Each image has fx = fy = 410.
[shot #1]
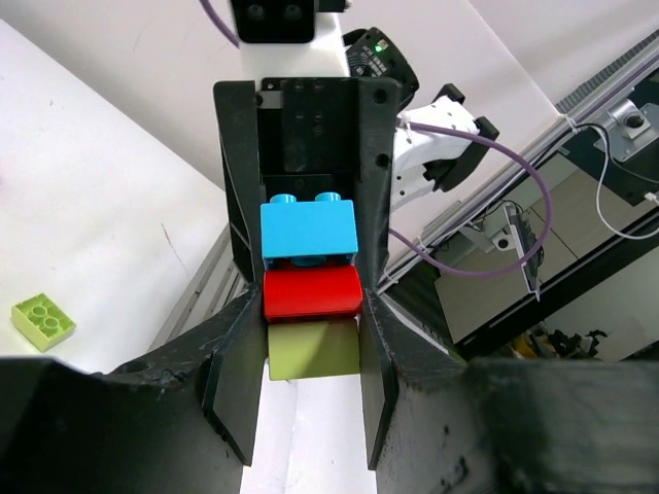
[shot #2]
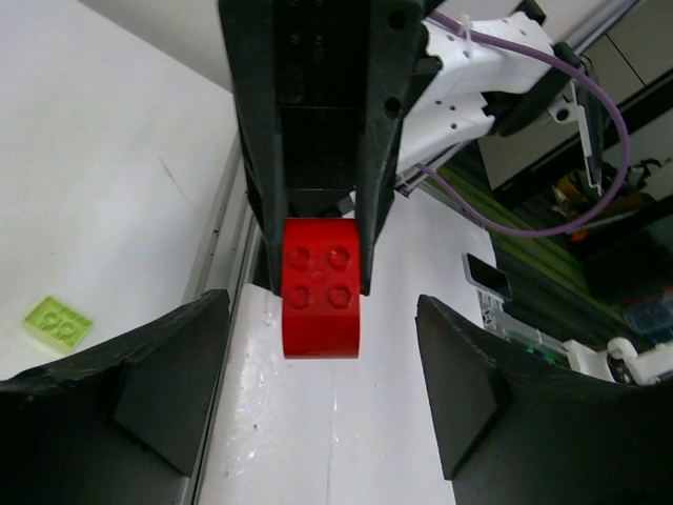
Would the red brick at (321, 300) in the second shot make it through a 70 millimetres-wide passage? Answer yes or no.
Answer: Yes.
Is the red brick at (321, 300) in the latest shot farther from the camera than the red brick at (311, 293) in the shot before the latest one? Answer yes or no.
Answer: Yes.
